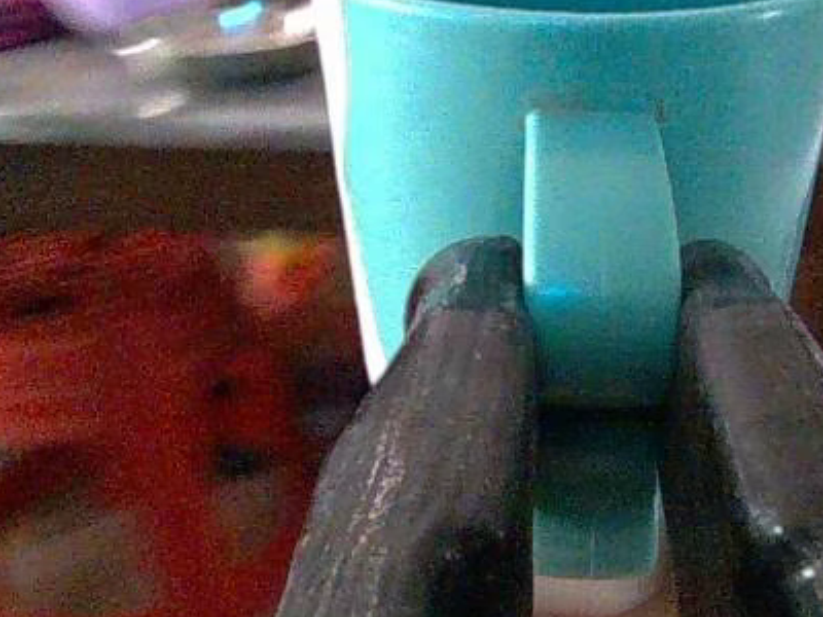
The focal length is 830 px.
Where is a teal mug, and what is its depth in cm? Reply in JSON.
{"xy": [599, 89], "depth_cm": 9.2}
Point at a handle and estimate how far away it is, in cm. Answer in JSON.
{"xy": [776, 457], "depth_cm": 6.0}
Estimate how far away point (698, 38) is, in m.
0.090
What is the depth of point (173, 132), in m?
0.518
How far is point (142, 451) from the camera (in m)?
0.830
